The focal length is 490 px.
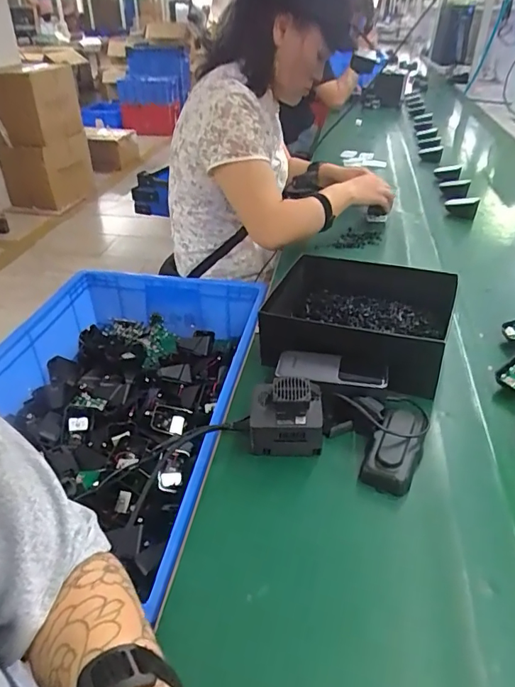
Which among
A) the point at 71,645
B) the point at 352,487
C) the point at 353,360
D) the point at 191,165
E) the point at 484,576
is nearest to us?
the point at 71,645

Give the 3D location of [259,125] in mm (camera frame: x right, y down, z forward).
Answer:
(5, -410, 912)

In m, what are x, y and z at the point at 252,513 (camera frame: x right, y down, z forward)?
(-0.005, 0.171, 0.488)

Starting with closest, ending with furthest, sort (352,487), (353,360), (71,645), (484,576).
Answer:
(71,645) < (484,576) < (352,487) < (353,360)

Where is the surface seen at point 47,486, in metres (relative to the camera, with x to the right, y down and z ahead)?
(-0.139, 0.094, 0.320)

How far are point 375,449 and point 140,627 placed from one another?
0.296 m

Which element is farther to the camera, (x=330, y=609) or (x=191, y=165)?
(x=191, y=165)

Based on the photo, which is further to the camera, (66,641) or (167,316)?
(167,316)

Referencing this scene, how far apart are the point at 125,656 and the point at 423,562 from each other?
27.8 centimetres

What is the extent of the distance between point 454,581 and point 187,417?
0.467 m

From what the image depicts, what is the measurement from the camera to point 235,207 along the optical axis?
990 millimetres

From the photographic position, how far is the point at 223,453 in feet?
1.783

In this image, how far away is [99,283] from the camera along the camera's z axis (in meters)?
1.002

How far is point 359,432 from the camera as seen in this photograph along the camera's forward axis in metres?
0.556

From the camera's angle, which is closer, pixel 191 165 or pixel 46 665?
pixel 46 665

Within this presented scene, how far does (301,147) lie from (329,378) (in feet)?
6.631

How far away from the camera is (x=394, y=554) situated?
0.438m

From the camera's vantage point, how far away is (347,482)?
507 mm

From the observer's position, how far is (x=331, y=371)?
1.863ft

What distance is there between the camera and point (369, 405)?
54.1 centimetres

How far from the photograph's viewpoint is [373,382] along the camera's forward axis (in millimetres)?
566

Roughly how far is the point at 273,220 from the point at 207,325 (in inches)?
9.96

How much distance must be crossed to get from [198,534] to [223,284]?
55.8cm
